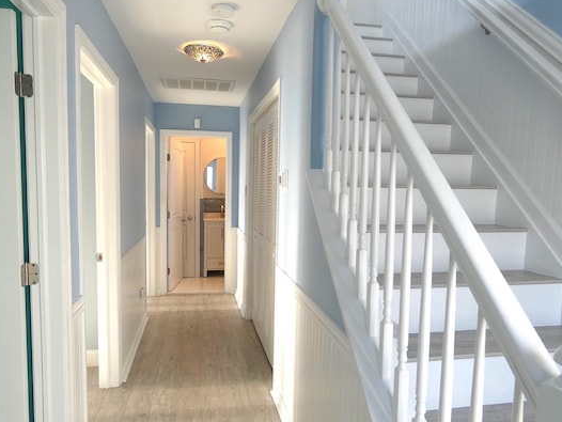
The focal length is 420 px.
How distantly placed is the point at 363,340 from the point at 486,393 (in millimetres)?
458

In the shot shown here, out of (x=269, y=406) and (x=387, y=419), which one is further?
(x=269, y=406)

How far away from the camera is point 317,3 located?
1.86 metres

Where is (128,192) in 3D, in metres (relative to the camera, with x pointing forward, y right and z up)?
(3.35, -1.21, 0.14)

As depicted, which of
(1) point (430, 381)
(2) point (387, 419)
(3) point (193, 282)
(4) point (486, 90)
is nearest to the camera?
(2) point (387, 419)

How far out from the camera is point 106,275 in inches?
114

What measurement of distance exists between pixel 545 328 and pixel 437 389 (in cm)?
53

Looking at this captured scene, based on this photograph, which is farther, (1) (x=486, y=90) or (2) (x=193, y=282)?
(2) (x=193, y=282)

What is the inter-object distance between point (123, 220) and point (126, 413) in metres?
1.33

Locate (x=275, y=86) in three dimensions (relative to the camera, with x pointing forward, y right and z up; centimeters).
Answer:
(297, -4, 87)

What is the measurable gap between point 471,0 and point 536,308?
1289 millimetres

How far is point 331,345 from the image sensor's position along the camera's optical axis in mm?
1758

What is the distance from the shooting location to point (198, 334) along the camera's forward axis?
3.96 m

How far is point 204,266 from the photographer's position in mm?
6525

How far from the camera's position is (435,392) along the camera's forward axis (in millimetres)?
1332

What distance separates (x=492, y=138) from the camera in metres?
1.95

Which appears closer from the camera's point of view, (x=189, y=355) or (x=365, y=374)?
(x=365, y=374)

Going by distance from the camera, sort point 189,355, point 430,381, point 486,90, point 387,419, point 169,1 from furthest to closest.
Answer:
point 189,355, point 169,1, point 486,90, point 430,381, point 387,419

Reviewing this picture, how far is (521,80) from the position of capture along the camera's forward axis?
68.9 inches

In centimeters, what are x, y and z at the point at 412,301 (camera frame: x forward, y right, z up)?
(153, 48, -33)

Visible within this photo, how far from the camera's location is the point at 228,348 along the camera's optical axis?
3658mm

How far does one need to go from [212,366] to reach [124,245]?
1.17m

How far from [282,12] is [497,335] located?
236 cm
